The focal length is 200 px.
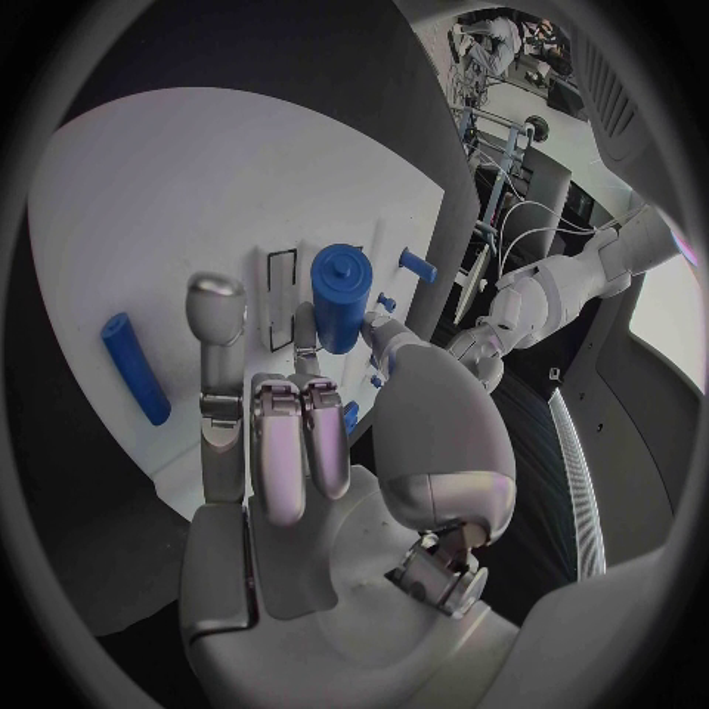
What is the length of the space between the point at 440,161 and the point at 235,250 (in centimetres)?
28.1

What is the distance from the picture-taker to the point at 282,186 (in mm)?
91

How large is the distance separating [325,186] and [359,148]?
39 mm

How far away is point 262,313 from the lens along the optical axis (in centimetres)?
11.9

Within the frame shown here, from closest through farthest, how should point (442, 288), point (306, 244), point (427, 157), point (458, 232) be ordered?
point (306, 244), point (427, 157), point (458, 232), point (442, 288)

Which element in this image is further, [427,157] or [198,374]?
[427,157]

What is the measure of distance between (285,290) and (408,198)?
0.162 meters

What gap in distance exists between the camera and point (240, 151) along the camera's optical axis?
66 mm

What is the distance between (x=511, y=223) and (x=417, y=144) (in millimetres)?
1545

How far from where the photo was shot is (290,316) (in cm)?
13.2

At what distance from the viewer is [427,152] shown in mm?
182

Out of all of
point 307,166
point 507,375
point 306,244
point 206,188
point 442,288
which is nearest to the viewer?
point 206,188

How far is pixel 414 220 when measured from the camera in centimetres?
21.5

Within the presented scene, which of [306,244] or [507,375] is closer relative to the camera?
[306,244]

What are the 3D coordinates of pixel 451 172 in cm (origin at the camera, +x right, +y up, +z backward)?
(16.7, 23.8, -24.9)

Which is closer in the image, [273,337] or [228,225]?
[228,225]

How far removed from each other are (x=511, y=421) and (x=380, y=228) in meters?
2.157

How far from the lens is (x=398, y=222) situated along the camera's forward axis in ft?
0.622

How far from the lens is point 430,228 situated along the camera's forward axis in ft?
0.858

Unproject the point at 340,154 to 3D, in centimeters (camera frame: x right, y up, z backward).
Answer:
(-0.6, 10.5, -10.6)

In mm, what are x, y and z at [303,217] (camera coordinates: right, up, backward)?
(-28, 67, -111)

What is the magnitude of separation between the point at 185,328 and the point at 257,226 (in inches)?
2.28

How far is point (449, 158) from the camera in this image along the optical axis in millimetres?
226
